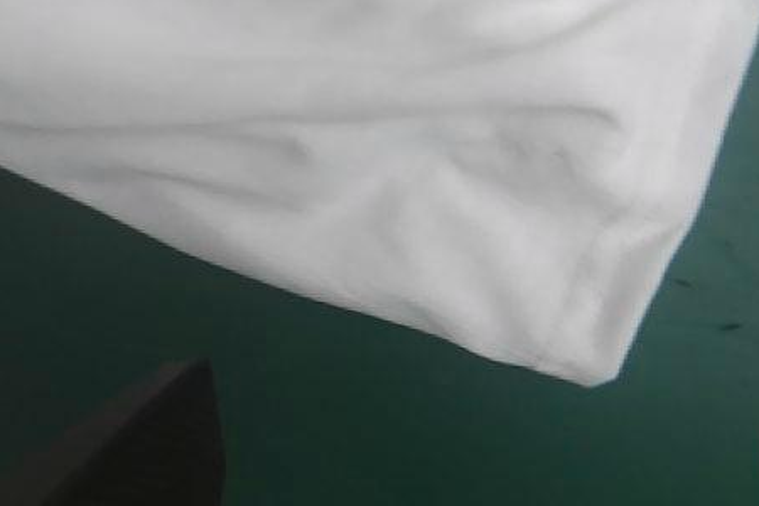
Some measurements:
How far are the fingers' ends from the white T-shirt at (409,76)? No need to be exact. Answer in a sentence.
The Euclidean distance from the gripper fingertips to the white T-shirt at (409,76) is 9 cm.

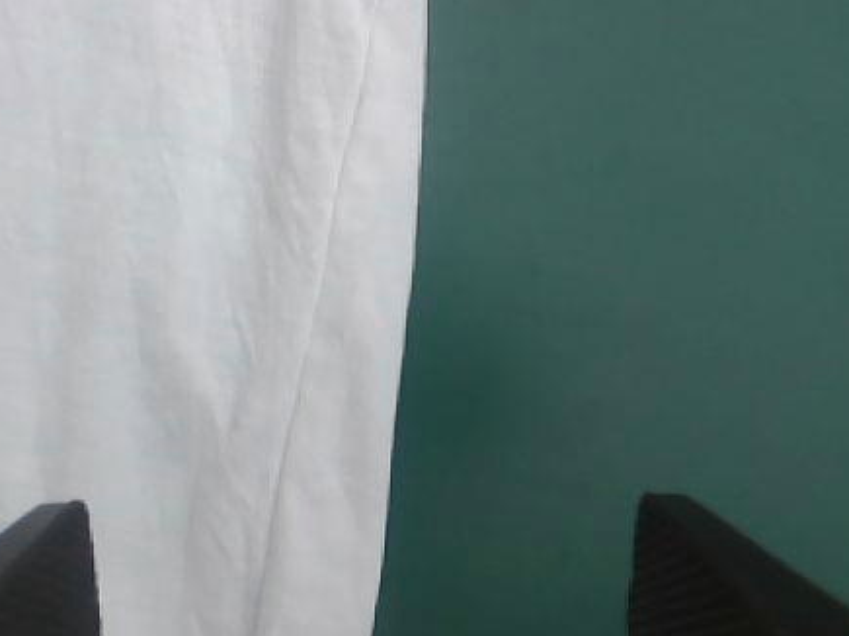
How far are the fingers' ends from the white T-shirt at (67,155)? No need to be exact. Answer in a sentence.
The Euclidean distance from the gripper fingertips to the white T-shirt at (67,155) is 15 cm.

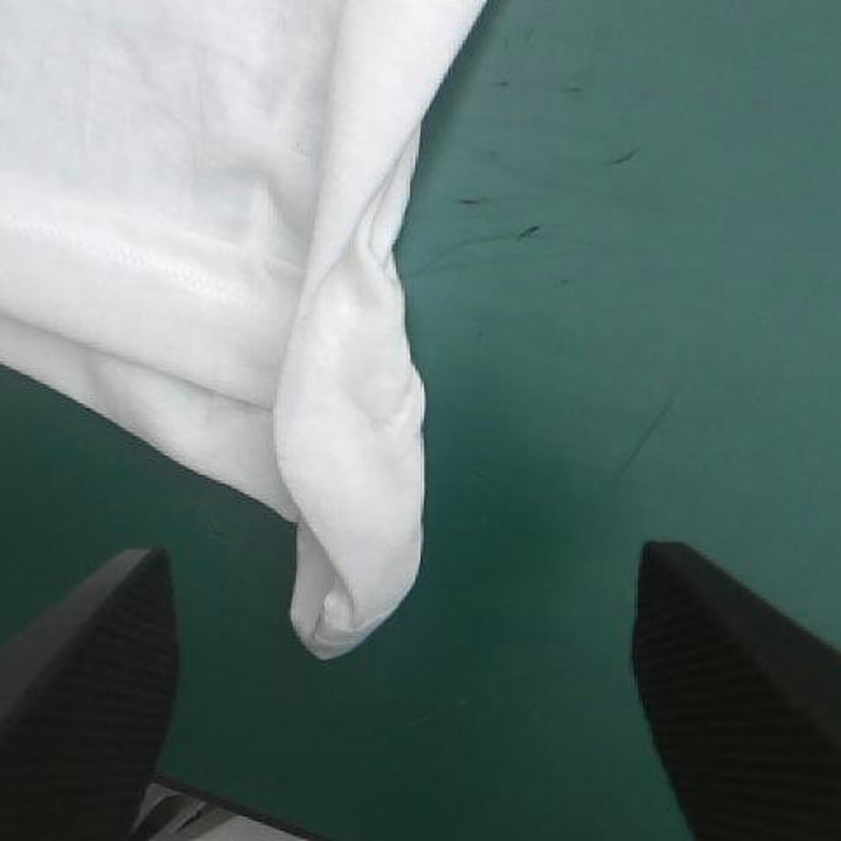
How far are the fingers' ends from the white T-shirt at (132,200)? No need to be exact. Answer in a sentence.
The Euclidean distance from the gripper fingertips to the white T-shirt at (132,200) is 16 cm.

